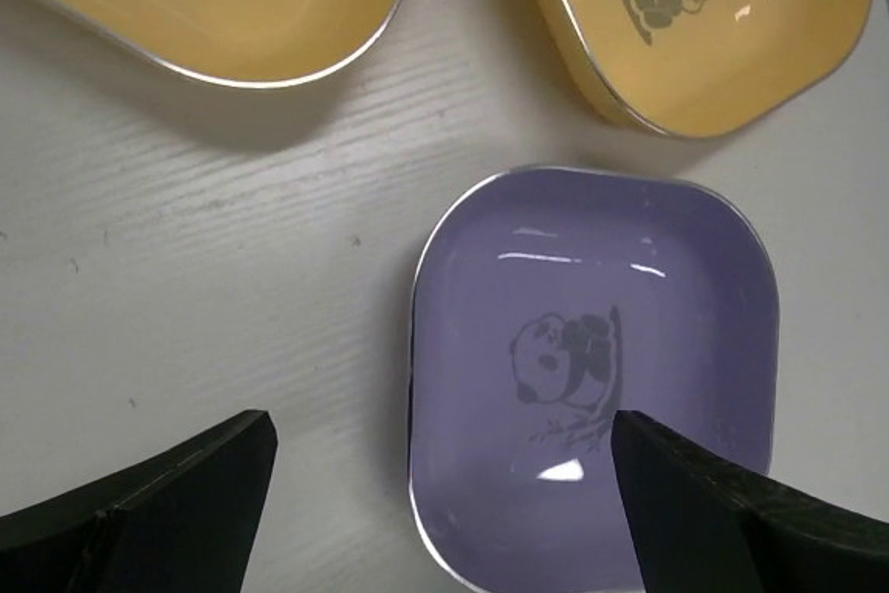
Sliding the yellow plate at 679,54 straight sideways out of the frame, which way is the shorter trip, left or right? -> Right.
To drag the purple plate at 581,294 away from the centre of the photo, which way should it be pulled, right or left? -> Right.
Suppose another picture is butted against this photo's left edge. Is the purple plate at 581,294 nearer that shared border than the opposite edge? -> No.
